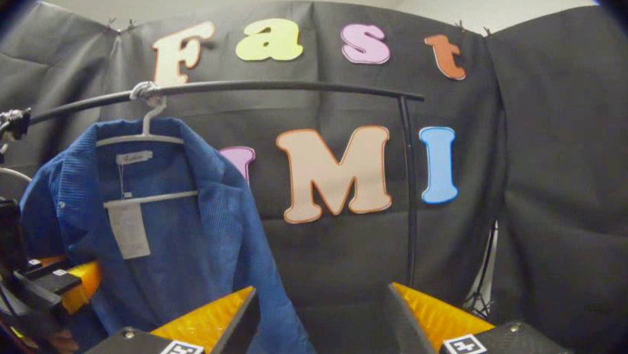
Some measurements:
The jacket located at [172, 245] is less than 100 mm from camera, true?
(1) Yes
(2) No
(2)
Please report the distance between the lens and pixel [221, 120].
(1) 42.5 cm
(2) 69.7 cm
(2)
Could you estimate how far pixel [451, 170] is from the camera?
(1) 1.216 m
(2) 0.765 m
(2)
